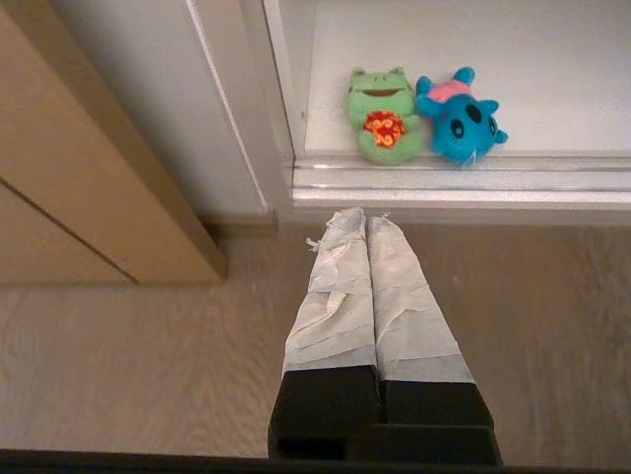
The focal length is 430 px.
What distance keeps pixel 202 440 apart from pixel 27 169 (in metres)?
0.443

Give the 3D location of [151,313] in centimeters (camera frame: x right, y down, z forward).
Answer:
(-27.8, 13.0, 72.6)

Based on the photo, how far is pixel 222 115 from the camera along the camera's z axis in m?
0.518

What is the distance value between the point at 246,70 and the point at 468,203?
0.443 metres

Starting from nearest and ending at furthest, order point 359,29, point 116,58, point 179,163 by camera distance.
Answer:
point 116,58, point 179,163, point 359,29

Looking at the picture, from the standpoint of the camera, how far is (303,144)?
30.25 inches

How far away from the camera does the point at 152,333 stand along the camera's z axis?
0.712 meters

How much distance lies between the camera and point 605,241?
0.735 metres

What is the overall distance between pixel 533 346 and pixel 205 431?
527mm

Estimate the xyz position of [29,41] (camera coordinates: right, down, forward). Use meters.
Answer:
(-0.195, -0.133, 0.293)

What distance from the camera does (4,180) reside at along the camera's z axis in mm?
445

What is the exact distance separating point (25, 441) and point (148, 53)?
60.1cm

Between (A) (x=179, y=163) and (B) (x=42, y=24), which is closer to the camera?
(B) (x=42, y=24)

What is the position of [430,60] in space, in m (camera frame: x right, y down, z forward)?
(0.225, -0.343, 0.834)

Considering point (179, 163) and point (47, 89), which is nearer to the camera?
point (47, 89)

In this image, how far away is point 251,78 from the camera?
47.5cm

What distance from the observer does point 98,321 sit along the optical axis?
722 mm

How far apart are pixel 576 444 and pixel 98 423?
0.712 m

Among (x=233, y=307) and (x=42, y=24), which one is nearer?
(x=42, y=24)

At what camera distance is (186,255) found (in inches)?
24.06

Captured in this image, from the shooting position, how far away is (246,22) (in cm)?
42.8

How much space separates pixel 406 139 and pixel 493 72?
10.40 inches

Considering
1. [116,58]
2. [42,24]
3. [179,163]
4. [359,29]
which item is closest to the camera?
[42,24]
